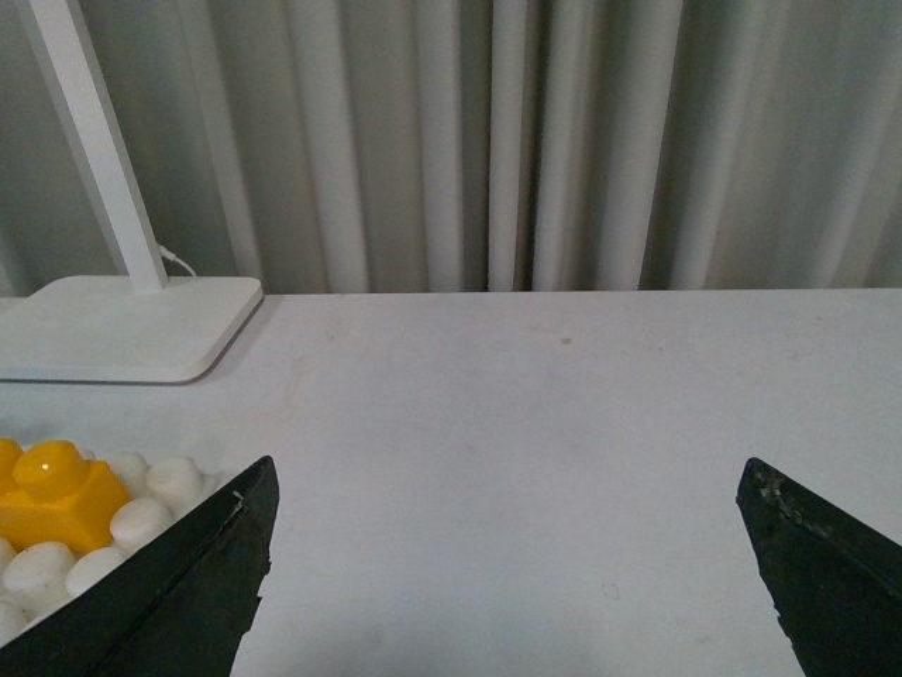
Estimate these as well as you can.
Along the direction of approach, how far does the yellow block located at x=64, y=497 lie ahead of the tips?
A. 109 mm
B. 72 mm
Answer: A. 109 mm
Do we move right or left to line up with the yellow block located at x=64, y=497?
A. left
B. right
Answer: A. left
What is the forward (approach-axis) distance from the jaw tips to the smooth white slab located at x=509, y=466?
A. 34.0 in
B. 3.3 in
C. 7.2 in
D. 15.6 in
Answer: C. 7.2 in
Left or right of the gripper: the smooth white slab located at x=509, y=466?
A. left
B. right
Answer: B. right
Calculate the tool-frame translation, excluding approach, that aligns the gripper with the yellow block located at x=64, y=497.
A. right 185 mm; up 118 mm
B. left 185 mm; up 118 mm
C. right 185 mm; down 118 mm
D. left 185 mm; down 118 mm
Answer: D. left 185 mm; down 118 mm
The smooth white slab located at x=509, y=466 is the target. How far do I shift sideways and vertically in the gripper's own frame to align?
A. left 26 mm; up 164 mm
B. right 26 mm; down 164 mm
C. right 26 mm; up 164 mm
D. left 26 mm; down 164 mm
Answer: B. right 26 mm; down 164 mm
